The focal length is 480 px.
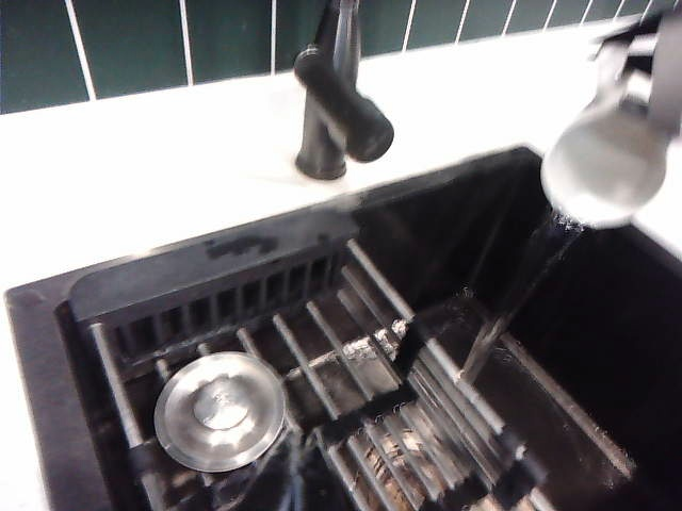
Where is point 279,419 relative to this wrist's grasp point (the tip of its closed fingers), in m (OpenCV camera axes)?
(-0.039, 0.075, 0.240)

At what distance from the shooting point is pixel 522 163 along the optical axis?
1.670 ft

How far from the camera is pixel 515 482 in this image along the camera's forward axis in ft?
0.975

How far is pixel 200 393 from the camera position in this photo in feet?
1.098

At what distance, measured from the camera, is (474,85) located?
0.602 meters

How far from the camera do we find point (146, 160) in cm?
42.2

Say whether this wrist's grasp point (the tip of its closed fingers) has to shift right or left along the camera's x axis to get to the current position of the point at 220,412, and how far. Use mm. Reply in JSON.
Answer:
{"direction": "left", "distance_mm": 78}

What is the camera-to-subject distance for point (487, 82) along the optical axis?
612 mm

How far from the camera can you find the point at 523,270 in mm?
552

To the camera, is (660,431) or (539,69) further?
(539,69)

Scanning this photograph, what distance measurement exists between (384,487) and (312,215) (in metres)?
0.209

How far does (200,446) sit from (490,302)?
408 mm

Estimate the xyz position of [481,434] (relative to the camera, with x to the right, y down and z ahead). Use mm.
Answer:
(85, 115, 314)

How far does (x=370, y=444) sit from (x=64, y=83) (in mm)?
348

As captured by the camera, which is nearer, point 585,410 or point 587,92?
point 585,410

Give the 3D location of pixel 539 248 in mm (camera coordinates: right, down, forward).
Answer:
(206, -9, 527)

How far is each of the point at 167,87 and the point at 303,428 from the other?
29.6 cm

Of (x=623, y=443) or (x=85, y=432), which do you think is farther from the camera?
(x=623, y=443)

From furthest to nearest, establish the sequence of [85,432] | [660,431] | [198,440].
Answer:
[660,431] > [198,440] > [85,432]

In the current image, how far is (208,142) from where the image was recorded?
0.442m

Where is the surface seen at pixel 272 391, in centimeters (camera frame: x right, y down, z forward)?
(-5.6, 9.7, 34.7)

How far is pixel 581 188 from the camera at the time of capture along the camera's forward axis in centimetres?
38.8

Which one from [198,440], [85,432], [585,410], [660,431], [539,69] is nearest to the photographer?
[85,432]

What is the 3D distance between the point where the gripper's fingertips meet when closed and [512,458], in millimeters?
238

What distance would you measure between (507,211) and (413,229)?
0.438 feet

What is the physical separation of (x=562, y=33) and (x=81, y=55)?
0.578 m

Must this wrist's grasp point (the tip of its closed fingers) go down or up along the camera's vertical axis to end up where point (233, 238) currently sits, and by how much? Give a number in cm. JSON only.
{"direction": "up", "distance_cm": 5.1}
